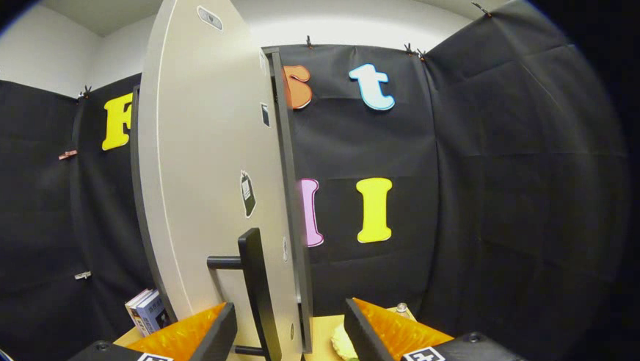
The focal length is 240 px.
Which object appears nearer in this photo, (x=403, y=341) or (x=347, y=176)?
(x=403, y=341)

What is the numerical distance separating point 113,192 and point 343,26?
150.0 cm

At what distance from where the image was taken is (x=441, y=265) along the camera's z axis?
98.3 centimetres

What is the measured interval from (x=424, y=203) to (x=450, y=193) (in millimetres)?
135

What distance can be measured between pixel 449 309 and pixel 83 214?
1.914m

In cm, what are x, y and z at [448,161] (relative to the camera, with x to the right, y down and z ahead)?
(59.3, -11.3, 99.8)

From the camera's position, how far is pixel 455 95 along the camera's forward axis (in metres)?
0.912

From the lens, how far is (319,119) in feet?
3.166

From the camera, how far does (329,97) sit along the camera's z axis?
3.173ft

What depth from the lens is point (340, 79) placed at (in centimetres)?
97.2

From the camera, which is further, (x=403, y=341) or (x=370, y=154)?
(x=370, y=154)

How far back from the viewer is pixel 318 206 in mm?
960

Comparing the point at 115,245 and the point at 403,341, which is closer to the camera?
the point at 403,341

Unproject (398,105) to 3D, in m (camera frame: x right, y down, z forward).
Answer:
(0.362, -0.389, 1.002)

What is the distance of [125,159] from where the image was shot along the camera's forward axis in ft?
2.799

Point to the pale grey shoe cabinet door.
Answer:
(200, 172)

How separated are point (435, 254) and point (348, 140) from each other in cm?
72.6

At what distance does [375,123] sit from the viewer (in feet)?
3.242
